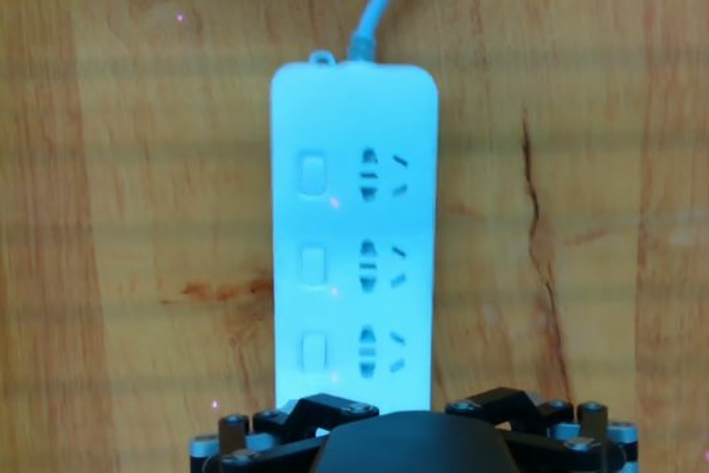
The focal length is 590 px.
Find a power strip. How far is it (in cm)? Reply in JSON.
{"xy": [353, 107], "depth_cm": 26.3}
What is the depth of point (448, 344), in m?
0.312
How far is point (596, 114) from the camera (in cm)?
29.5
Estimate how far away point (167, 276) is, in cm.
30.0
